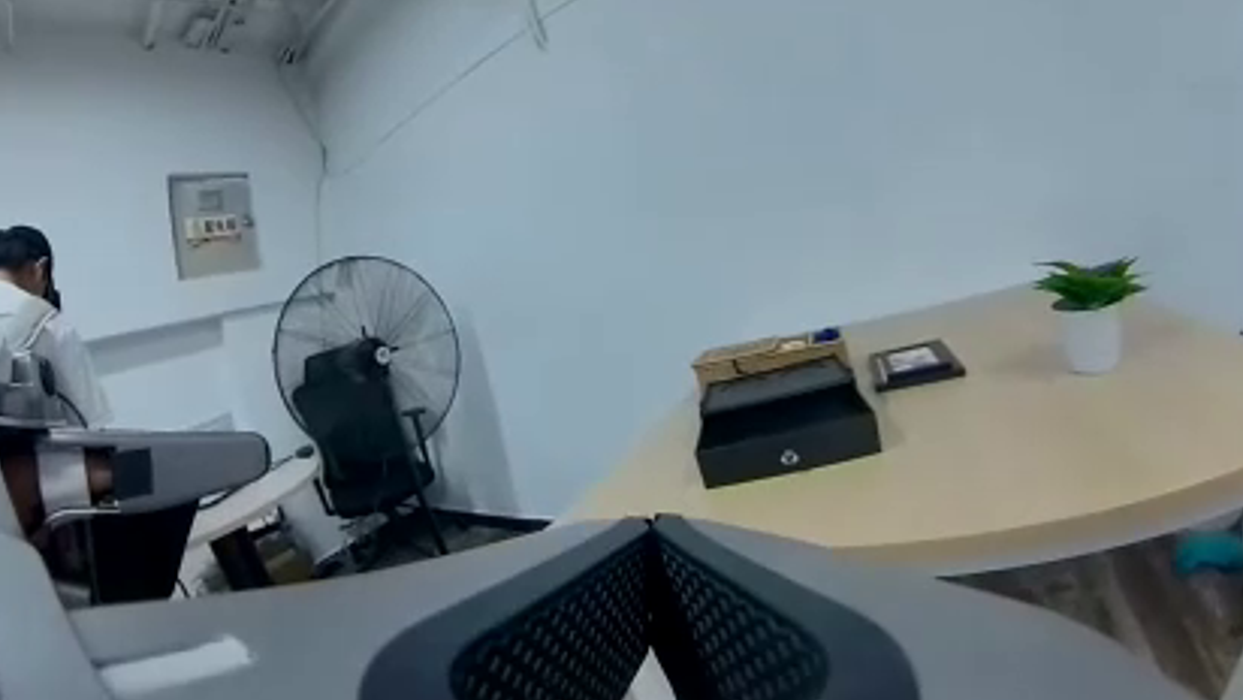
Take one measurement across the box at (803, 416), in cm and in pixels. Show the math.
Real size ≈ 24.5 cm
Edge pixels: (701, 439), (863, 403)
Size in the image = √((863 − 701)² + (439 − 403)²) = 166 px
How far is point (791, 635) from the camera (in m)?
0.063
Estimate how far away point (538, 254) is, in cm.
174.4
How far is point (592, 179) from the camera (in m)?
1.586
